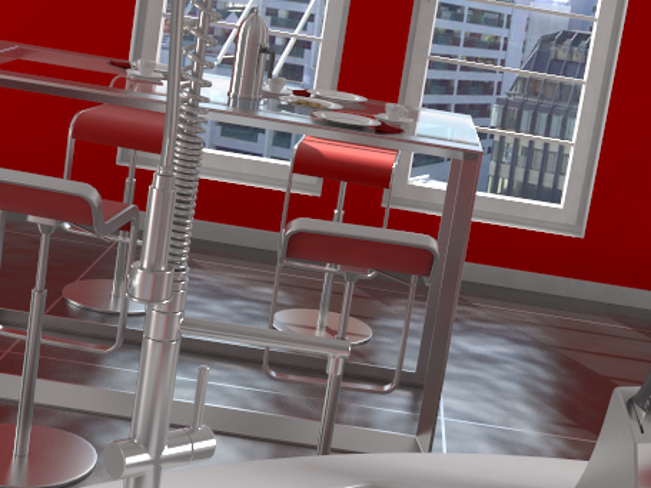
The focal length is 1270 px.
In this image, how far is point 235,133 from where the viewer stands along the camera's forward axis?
20.5 feet

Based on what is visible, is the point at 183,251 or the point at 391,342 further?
the point at 391,342

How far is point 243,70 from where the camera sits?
160 inches

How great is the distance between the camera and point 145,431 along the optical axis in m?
1.40

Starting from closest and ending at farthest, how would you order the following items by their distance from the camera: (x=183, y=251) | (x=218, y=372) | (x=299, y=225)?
(x=183, y=251) < (x=299, y=225) < (x=218, y=372)

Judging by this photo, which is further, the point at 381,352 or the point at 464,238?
the point at 381,352

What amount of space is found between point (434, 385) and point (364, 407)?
1.61ft

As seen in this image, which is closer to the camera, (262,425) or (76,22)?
(262,425)

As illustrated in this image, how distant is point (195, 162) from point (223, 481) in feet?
1.54

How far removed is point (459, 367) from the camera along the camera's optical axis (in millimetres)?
4938

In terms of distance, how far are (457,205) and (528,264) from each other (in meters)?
2.41

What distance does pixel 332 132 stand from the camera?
377cm

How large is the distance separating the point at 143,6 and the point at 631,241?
2.63 metres

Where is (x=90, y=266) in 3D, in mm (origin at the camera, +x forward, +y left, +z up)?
(5538, 1002, -94)

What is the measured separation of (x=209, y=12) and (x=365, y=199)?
488 cm

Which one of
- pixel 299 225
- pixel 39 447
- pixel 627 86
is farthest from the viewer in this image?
pixel 627 86

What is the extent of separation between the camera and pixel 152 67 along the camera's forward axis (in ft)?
13.7

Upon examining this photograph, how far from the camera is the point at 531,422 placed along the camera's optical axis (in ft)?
14.6

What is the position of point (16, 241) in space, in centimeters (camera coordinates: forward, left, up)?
(576, 137, 2)

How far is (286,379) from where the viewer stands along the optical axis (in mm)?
3695

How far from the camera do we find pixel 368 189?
6155mm

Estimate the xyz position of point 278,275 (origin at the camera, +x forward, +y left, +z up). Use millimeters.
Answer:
(3618, 132, -87)

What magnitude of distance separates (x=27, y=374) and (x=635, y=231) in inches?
137
